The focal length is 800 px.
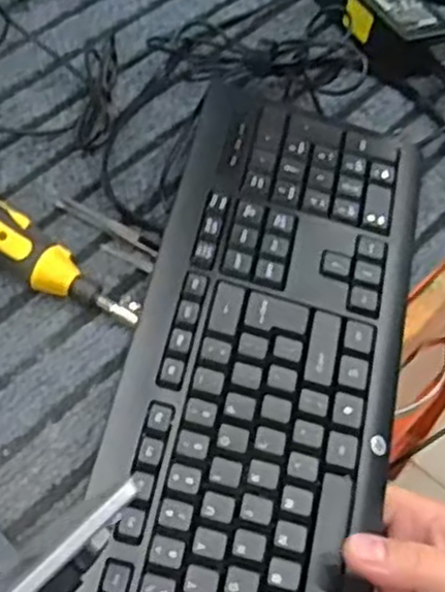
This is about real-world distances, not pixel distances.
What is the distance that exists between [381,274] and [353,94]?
176mm

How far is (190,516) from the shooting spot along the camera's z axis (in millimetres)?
375

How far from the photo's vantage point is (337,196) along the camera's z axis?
1.661 ft

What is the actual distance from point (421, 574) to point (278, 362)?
13.5 centimetres

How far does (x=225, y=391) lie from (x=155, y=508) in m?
0.075

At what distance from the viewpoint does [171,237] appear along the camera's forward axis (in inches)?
18.20

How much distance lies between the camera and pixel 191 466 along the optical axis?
0.390m

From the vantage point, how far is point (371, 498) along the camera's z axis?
16.15 inches

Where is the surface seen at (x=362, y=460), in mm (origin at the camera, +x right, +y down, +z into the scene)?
(73, 86, 413)

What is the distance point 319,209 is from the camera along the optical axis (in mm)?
496

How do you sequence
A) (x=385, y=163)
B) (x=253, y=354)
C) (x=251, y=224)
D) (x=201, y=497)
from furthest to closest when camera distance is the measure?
(x=385, y=163)
(x=251, y=224)
(x=253, y=354)
(x=201, y=497)

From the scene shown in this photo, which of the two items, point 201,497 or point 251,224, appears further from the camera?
point 251,224

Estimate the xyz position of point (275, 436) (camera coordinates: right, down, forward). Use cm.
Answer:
(2.7, 7.2, 40.6)

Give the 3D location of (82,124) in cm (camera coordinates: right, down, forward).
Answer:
(-9.3, -11.2, 54.3)

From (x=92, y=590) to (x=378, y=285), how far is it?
241 millimetres

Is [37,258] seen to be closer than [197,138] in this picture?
Yes

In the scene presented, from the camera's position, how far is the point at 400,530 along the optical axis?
399 millimetres

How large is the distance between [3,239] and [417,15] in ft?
1.112

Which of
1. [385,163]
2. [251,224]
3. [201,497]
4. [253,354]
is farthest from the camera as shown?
[385,163]

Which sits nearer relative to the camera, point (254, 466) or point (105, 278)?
point (254, 466)

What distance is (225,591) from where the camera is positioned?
35.8cm

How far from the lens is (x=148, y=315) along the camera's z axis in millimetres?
432

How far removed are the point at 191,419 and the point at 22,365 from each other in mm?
106
